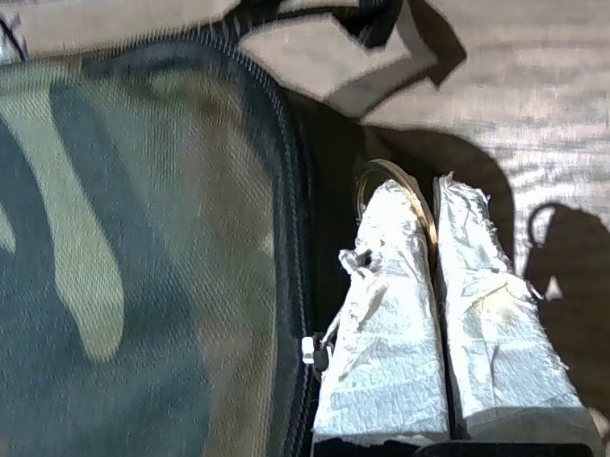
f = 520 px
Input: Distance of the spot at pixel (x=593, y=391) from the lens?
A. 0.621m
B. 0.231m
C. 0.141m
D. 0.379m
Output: B
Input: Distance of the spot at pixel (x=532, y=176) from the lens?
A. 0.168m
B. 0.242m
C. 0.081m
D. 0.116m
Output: B
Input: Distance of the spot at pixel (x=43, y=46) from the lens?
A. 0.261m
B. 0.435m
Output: B
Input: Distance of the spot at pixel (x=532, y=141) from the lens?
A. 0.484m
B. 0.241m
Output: B
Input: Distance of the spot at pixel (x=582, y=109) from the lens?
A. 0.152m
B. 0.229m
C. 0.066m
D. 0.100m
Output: B
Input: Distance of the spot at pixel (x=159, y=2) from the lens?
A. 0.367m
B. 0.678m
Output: A
